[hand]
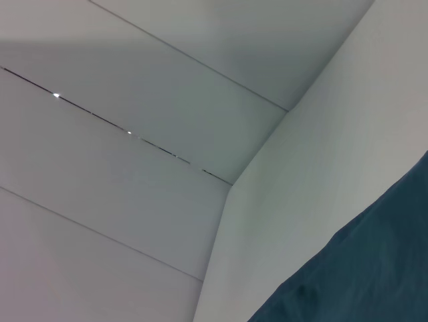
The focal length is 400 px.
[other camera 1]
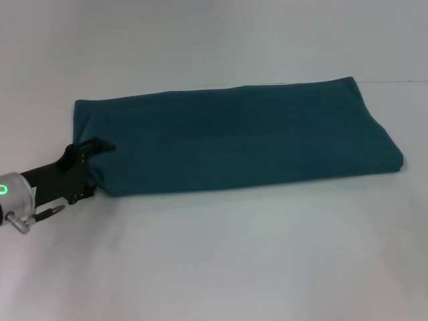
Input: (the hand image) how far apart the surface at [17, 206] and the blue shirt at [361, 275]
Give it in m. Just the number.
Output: 0.97
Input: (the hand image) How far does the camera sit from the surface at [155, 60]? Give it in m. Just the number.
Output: 1.22
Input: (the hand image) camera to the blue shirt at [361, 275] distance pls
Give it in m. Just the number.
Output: 0.46
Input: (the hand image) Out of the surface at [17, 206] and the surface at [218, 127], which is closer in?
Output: surface at [17, 206]
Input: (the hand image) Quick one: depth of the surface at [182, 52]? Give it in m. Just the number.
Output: 1.17
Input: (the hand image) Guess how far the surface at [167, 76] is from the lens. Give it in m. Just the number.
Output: 1.25
